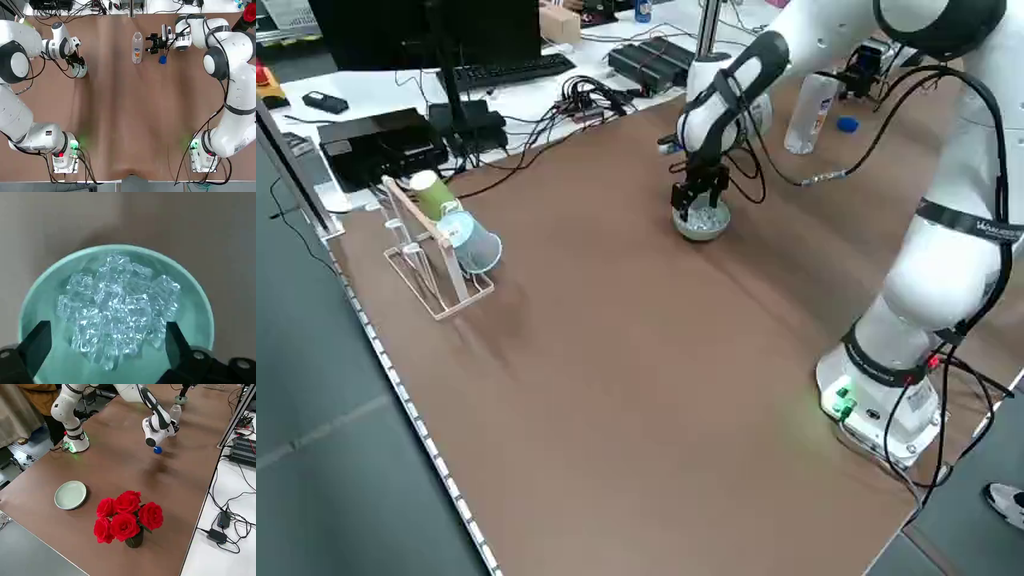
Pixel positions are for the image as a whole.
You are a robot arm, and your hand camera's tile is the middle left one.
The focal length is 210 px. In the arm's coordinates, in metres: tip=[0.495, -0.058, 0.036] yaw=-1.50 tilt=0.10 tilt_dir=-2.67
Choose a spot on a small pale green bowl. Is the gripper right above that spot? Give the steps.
Small pale green bowl: at (36, 293)
Going straight down, the gripper lands at: (110, 315)
Error right in the image ≈ -0.048 m
Error up in the image ≈ 0.030 m
Image right, in the arm's axes = (cos(yaw), sin(yaw)) = (cos(-1.50), sin(-1.50)) = (0.071, -0.997)
Image up, in the arm's axes = (-sin(yaw), cos(yaw)) = (0.997, 0.071)
Move = error right × image right + error up × image up = -0.048 × (0.071, -0.997) + 0.030 × (0.997, 0.071) = (0.027, 0.050) m
Goal = tip + move = (0.495, -0.058) + (0.027, 0.050) = (0.522, -0.008) m
Distance to move = √(0.027² + 0.050²) = 0.057 m
Lined up (within 0.02 m)? 0.057 ≥ 0.02, so no
